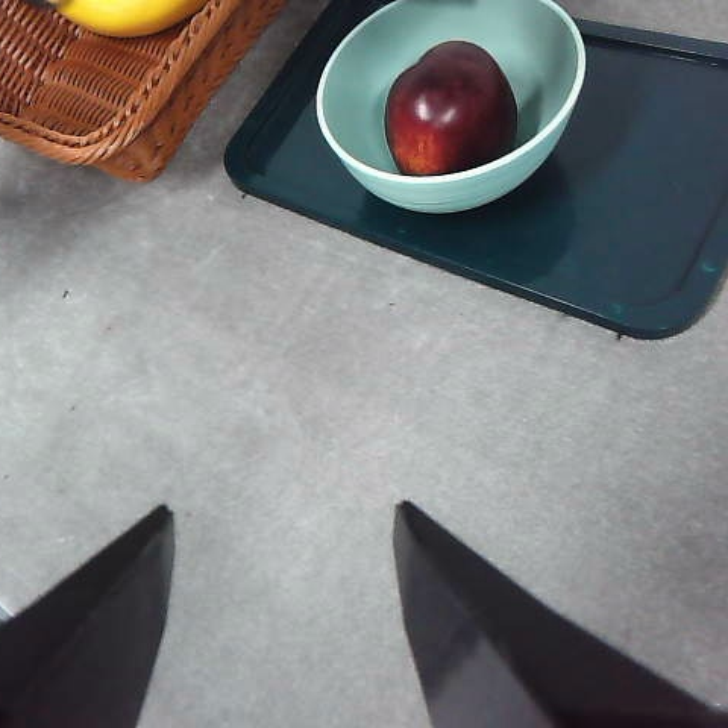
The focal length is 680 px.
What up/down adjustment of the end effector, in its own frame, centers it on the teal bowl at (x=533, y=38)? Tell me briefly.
The gripper should go 0.097 m up.
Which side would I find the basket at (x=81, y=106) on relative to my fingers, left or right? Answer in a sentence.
For alignment with the basket at (x=81, y=106), the direction of travel is left.
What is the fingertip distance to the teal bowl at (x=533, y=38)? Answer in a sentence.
The teal bowl at (x=533, y=38) lies roughly 0.300 m from the fingertips.
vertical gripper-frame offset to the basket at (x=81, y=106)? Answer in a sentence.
In the tool frame, the up-or-down offset from the tool line to the basket at (x=81, y=106) is 0.065 m up.
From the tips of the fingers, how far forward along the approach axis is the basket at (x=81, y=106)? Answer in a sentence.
Measured along the approach axis, the fingertips are short of the basket at (x=81, y=106) by 0.393 m.
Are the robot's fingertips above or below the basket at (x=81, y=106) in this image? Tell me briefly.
The robot's fingertips appear below the basket at (x=81, y=106) in the image.
